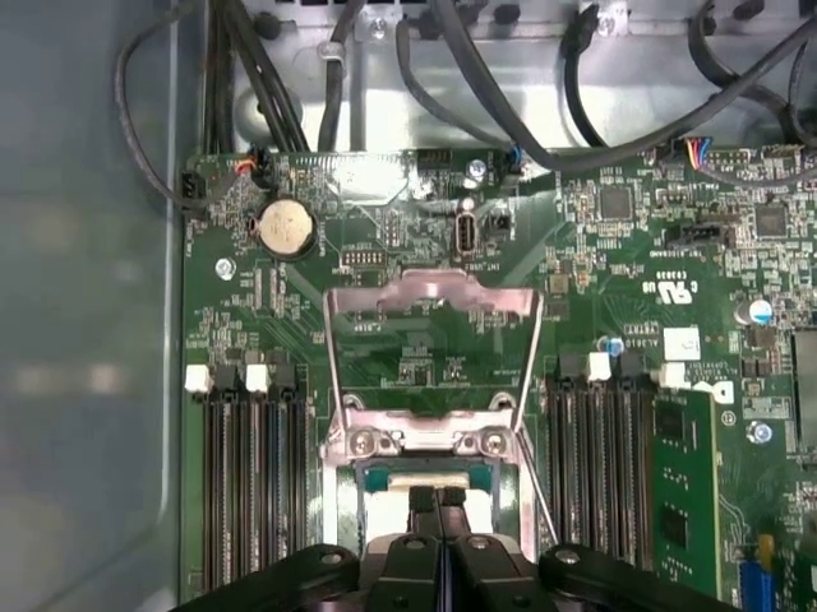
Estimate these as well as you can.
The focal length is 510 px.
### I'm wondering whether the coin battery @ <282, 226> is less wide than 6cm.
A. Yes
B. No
A.

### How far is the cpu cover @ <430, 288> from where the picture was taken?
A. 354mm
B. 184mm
B.

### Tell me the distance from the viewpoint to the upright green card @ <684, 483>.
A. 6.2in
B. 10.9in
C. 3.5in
A.

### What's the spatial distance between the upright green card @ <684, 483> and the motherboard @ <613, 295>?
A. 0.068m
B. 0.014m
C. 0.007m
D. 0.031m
A.

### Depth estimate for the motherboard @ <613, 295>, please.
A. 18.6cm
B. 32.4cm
A.

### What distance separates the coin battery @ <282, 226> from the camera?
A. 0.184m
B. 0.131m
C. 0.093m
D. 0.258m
A.

